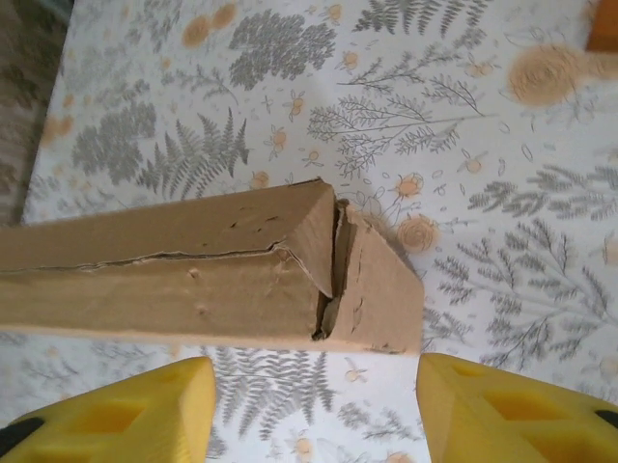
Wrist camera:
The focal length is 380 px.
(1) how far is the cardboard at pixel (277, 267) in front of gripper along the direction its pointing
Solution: 3.3 centimetres
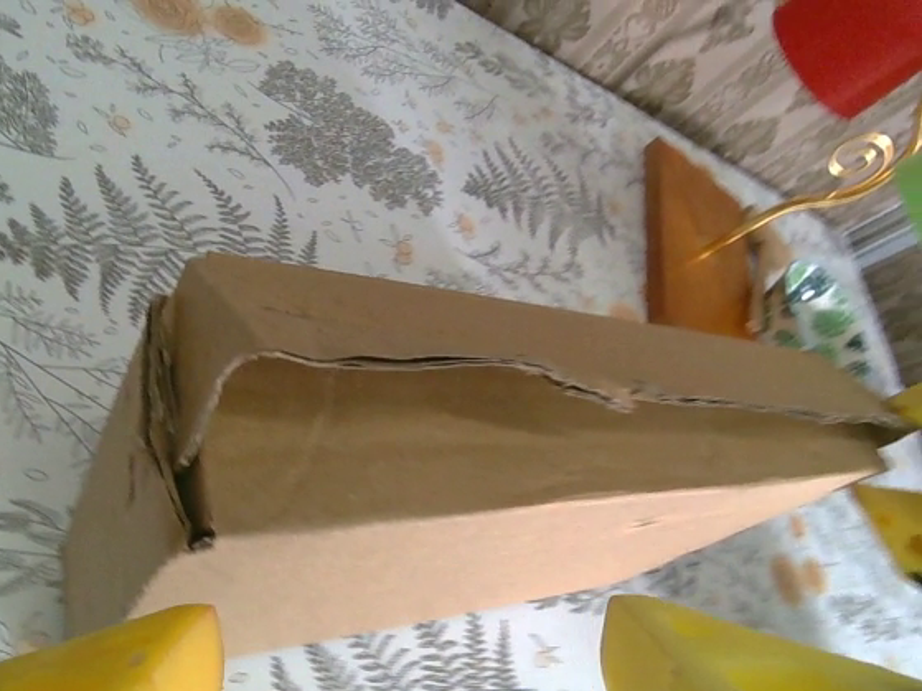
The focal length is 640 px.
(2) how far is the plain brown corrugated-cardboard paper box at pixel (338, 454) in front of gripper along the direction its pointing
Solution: 3.9 centimetres
